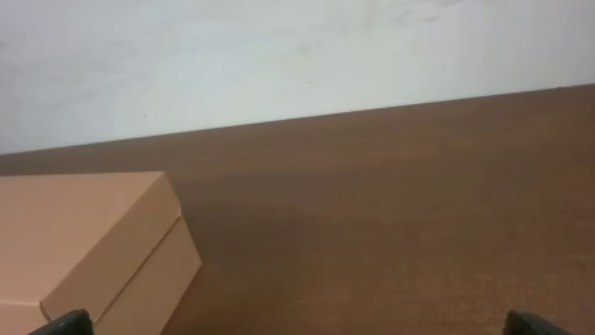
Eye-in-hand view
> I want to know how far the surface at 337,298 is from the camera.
Approximately 32.1 centimetres
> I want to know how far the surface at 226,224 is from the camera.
Approximately 43.0 centimetres
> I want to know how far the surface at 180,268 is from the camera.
Approximately 35.4 centimetres
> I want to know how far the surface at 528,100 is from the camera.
Approximately 54.9 centimetres
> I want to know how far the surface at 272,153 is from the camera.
Approximately 55.0 centimetres
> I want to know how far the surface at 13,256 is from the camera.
Approximately 26.7 centimetres
